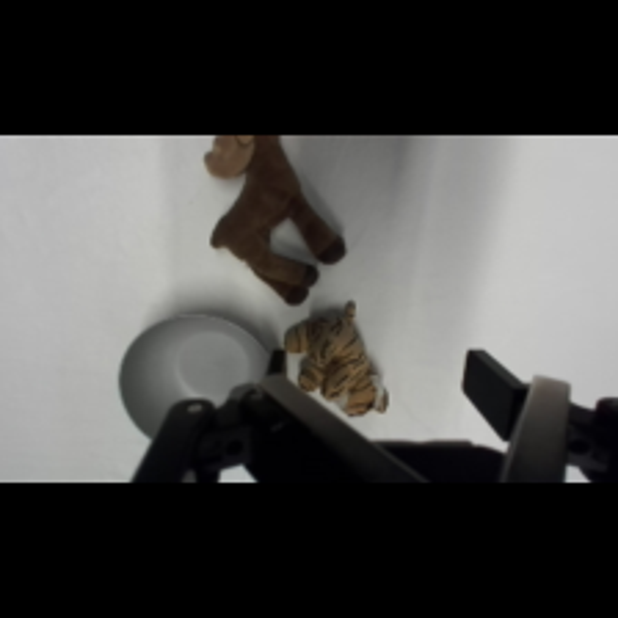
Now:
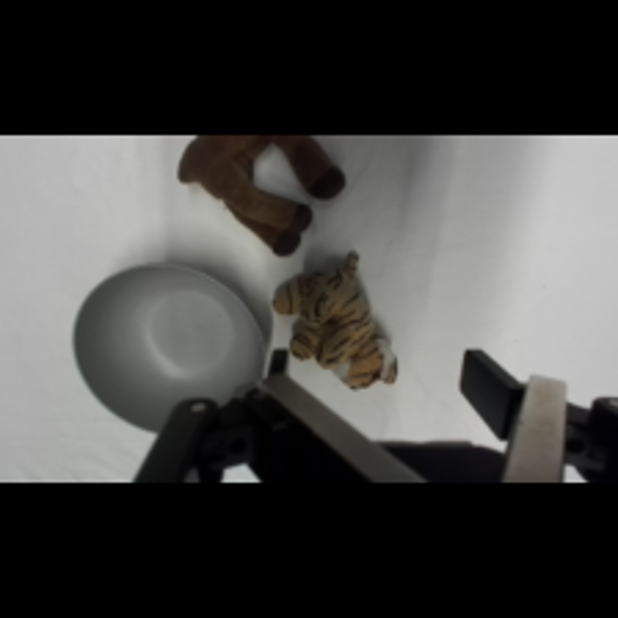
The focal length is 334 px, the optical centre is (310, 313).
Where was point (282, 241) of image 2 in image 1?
[293, 294]
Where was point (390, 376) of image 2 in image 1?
[382, 406]
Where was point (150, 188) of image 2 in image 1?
[185, 251]
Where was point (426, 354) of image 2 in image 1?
[412, 386]
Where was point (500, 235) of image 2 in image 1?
[470, 290]
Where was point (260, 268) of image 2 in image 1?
[274, 316]
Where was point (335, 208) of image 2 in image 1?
[337, 269]
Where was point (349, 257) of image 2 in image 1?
[347, 306]
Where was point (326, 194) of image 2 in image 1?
[331, 259]
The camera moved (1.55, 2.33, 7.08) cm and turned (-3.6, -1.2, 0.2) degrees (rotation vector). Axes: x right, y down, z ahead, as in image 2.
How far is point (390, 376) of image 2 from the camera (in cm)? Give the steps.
Match in image 1: (382, 406)
Lens distortion: small
With the camera's turn undone = (382, 406) rotated by (3.6, 1.2, -0.2) degrees = (388, 384)
Shift in y = 384 - 376 = 8 px, too small to triangulate
Depth by eye: about 34.8 cm
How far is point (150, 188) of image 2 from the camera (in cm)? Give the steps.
Match in image 1: (185, 251)
Lens distortion: small
With the camera's turn undone = (185, 251) rotated by (3.6, 1.2, -0.2) degrees = (191, 230)
Shift in y = 230 - 188 = 42 px
Pixels from centre = 230 - 313 = -83 px
Depth = (focal length * move down - pixels from centre * move ahead) / shift = (334 * 2.33 - (-83) * 7.08) / 42 = (778.22 - (-587.64)) / 42 = 1365.86 / 42 = 32.5 cm
